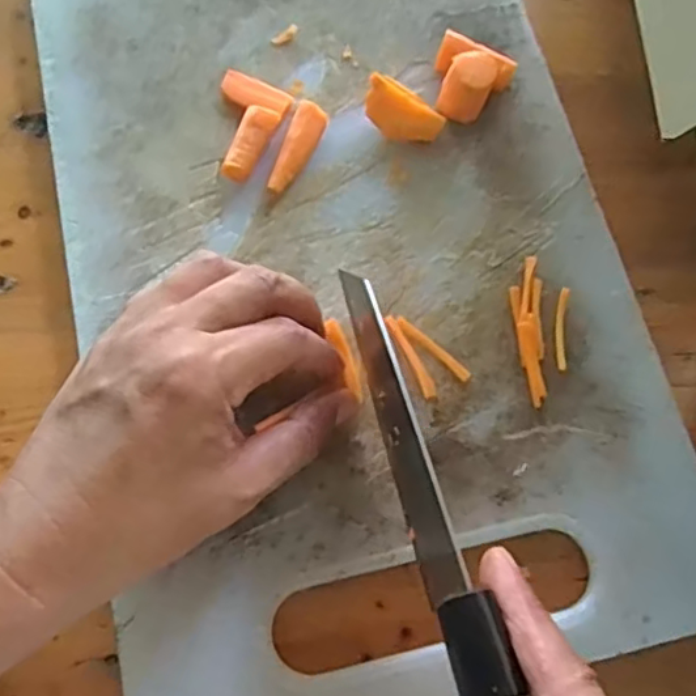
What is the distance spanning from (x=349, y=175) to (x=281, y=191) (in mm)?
34

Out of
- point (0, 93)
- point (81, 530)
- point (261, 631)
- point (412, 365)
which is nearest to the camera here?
point (81, 530)

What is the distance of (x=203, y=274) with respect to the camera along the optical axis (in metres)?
0.29

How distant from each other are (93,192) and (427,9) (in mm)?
198

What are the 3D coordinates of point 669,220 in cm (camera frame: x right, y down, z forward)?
(16.2, -6.4, 37.3)

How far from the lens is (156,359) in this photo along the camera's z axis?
24.9cm

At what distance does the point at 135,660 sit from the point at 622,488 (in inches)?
8.23

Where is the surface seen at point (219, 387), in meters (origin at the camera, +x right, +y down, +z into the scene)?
(-0.044, 0.014, 0.250)

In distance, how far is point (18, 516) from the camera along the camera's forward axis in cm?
24.4

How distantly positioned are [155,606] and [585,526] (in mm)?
179

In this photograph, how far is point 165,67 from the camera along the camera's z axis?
1.219ft

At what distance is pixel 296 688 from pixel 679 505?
17.3cm

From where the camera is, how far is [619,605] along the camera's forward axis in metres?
0.30

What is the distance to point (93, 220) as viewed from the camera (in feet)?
1.11

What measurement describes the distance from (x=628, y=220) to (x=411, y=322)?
130mm

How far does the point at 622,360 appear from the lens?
0.33 m

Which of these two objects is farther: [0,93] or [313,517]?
[0,93]

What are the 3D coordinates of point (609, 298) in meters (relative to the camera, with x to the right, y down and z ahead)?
(0.120, -0.023, 0.340)

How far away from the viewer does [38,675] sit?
292mm

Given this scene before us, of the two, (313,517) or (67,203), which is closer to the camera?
(313,517)

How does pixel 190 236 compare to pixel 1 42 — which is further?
pixel 1 42

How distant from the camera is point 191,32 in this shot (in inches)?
14.87

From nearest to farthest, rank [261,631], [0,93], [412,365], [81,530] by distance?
[81,530] < [261,631] < [412,365] < [0,93]
